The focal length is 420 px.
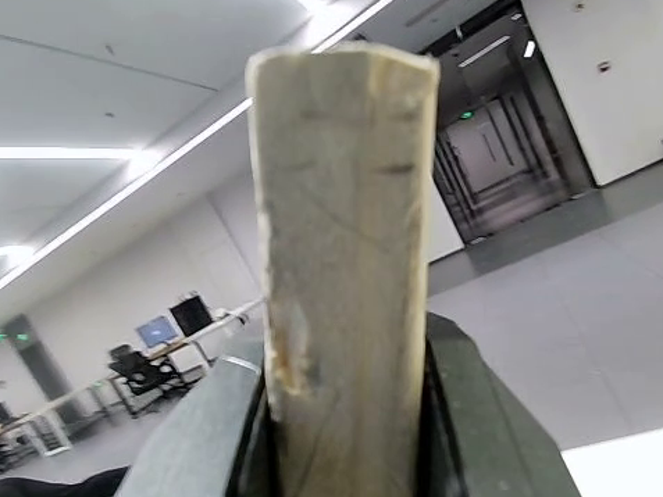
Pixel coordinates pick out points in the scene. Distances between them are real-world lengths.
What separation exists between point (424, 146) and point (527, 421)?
0.042 meters

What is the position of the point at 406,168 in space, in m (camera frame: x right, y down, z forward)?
(0.011, -0.011, 0.061)

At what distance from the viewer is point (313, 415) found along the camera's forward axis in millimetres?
62

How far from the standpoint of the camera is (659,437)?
0.345 metres

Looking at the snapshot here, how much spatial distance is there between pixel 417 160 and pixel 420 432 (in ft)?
0.137

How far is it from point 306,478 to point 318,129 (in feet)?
0.173

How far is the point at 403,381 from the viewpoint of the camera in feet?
0.201

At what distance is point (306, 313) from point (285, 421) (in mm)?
17

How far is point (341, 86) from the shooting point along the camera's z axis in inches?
2.36

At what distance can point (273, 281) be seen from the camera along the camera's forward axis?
0.062 meters

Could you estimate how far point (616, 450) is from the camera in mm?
356

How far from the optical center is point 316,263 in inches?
2.43

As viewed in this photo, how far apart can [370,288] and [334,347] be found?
0.010 metres

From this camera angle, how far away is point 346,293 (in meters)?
0.061

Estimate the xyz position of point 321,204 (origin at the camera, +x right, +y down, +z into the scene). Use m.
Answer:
(-0.001, -0.006, 0.062)

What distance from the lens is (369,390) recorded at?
0.061m

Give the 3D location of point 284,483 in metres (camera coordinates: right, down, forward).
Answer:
(-0.008, 0.037, 0.064)
